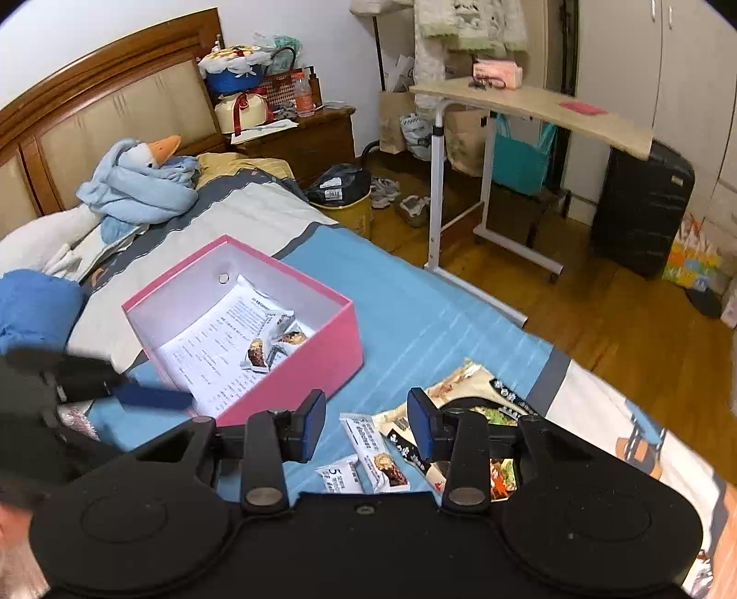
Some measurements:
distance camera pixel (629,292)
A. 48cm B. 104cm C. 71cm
B.
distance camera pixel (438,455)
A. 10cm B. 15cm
A.
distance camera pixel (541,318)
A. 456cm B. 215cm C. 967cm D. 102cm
D.
